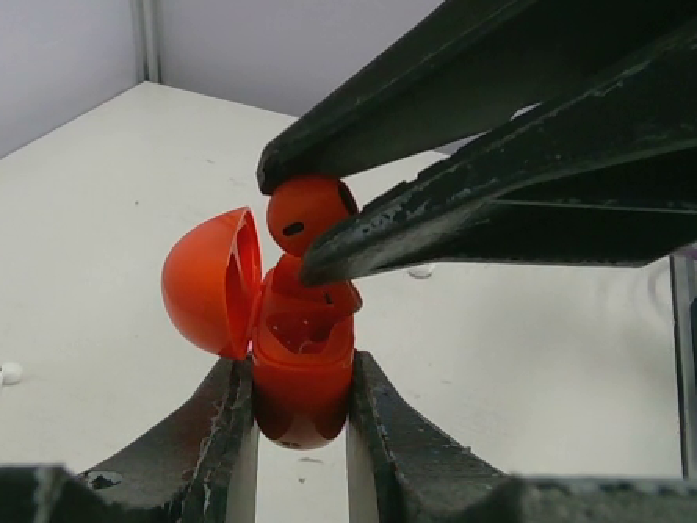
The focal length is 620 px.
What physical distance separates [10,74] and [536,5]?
2.395 ft

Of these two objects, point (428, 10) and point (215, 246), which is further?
point (428, 10)

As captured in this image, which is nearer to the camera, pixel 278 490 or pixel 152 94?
pixel 278 490

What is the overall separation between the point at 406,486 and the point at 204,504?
2.3cm

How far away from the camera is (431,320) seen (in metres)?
0.525

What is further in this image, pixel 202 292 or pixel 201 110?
pixel 201 110

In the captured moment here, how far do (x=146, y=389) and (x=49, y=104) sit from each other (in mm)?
480

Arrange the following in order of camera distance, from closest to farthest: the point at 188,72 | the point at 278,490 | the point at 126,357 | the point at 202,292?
1. the point at 202,292
2. the point at 278,490
3. the point at 126,357
4. the point at 188,72

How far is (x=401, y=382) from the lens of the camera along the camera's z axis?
464 millimetres

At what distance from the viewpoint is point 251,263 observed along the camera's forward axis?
138 mm

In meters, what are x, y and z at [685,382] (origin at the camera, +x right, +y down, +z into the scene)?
(0.266, 0.097, 0.498)

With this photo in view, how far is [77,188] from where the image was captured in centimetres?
62.8

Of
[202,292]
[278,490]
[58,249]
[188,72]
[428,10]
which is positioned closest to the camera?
[202,292]

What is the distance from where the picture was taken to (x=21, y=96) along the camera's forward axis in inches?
27.33

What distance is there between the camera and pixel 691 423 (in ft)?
1.529

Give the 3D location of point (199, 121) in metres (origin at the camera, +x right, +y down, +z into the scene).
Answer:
(-0.192, -0.180, 0.785)

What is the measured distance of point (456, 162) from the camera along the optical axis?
0.316 feet

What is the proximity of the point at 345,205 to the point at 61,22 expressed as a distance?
75.4 centimetres

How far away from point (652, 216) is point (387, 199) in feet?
0.204

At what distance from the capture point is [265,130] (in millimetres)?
783

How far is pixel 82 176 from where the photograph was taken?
64.9cm

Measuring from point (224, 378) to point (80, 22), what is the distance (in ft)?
2.545

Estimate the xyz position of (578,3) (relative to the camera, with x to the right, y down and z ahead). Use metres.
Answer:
(0.034, -0.039, 0.096)
